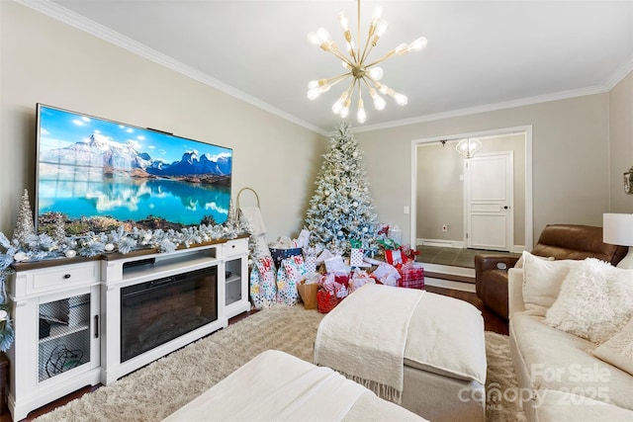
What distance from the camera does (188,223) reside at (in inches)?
102

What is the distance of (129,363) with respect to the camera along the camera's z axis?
1.87 metres

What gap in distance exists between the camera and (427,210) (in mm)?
6395

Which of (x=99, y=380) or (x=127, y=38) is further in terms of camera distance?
(x=127, y=38)

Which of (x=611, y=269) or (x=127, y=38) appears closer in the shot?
(x=611, y=269)

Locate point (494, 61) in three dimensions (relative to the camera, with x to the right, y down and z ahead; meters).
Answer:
(1.80, -1.51, 2.58)

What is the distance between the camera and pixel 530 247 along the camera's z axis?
11.5 feet

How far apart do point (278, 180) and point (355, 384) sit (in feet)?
10.8

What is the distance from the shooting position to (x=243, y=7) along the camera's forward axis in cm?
189

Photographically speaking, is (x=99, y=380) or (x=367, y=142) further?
(x=367, y=142)

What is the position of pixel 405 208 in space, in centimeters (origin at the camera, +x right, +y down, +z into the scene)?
(153, -5, 440)

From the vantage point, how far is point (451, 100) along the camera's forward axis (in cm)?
352

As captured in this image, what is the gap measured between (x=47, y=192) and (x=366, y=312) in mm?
2285

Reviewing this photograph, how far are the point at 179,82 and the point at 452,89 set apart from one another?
3183 millimetres

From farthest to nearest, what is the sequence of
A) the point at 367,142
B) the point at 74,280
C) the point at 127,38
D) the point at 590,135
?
the point at 367,142 → the point at 590,135 → the point at 127,38 → the point at 74,280

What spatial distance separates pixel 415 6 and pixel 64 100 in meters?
2.71

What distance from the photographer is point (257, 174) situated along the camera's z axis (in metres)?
3.62

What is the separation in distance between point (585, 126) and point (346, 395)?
4.34m

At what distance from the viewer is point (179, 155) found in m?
2.52

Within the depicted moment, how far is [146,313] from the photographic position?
2.04 metres

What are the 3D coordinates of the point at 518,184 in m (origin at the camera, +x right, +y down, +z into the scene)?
(4.25, -0.56, 5.36)

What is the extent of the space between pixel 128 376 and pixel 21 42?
96.5 inches

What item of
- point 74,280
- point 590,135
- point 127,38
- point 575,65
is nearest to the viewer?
point 74,280
